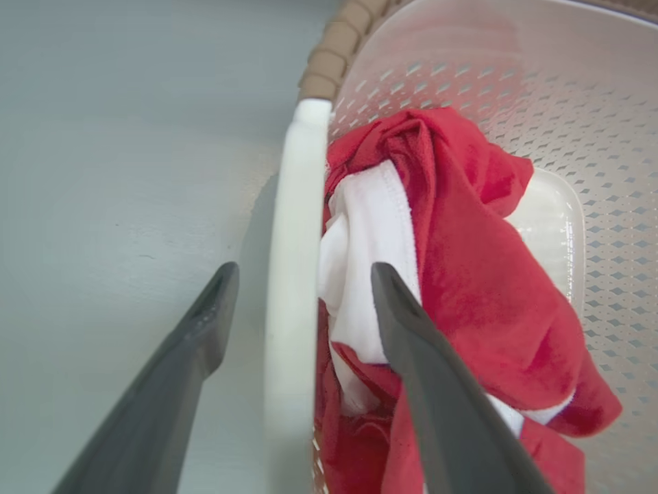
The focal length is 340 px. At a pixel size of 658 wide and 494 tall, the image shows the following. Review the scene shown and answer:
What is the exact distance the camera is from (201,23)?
9.07 inches

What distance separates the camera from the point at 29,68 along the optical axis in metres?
0.198

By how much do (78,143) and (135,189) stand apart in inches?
1.82

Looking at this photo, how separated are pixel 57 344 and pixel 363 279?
205 mm

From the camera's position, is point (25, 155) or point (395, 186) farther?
point (25, 155)

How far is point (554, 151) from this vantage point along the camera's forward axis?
0.746ft

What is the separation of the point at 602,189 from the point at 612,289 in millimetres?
76

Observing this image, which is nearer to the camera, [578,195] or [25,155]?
[25,155]

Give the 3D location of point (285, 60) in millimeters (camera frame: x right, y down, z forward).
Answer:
(-32, -136, 246)

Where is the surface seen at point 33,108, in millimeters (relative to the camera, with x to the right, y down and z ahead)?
(-190, -90, 199)

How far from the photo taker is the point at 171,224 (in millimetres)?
222

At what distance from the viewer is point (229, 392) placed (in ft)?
0.743

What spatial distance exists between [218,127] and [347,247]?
15.1 cm

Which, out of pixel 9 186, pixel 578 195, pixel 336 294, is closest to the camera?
pixel 336 294

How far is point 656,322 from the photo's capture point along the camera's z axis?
23.4 cm

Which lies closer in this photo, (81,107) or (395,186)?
(395,186)

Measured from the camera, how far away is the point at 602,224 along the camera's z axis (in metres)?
0.257

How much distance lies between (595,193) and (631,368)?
0.127 metres

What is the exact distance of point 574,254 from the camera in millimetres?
279

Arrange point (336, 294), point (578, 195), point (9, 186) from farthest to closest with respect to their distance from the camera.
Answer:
point (578, 195) > point (9, 186) > point (336, 294)

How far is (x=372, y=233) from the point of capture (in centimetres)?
13.8

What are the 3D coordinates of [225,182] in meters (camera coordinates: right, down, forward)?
(-0.073, -0.045, 0.233)

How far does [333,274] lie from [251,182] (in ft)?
0.414
